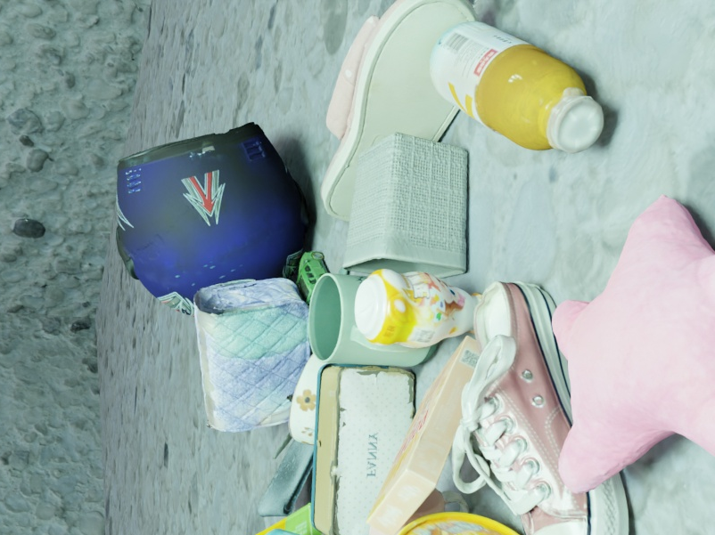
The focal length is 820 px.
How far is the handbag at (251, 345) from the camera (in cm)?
101.5
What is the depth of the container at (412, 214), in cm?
74.0
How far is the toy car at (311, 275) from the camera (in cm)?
102.7
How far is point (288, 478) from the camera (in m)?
0.993
